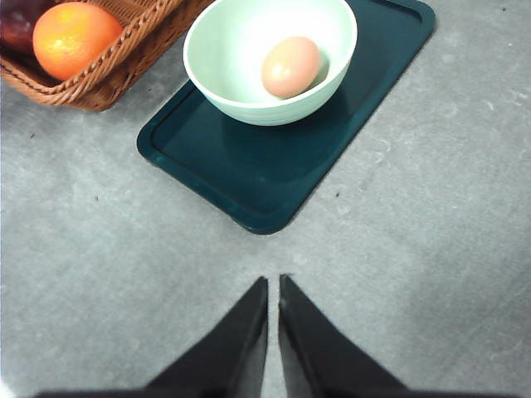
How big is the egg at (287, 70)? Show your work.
True size ≈ 5.3 cm
Edge pixels: (270, 92), (311, 41)
Size in the image = √((311 − 270)² + (92 − 41)²) = 65 px
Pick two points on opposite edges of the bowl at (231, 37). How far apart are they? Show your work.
True size ≈ 12.1 cm
Edge pixels: (184, 63), (349, 63)
Size in the image = 349 − 184 = 165 px
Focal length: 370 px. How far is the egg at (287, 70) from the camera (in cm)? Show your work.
Depth = focal length × true size / size in the image = 370 × 5.3 / 65 = 30.2 cm
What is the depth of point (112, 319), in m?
0.278
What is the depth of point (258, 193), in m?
0.300
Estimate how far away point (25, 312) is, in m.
0.291
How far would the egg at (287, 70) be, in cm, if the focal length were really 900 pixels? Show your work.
Depth = focal length × true size / size in the image = 900 × 5.3 / 65 = 73.4 cm
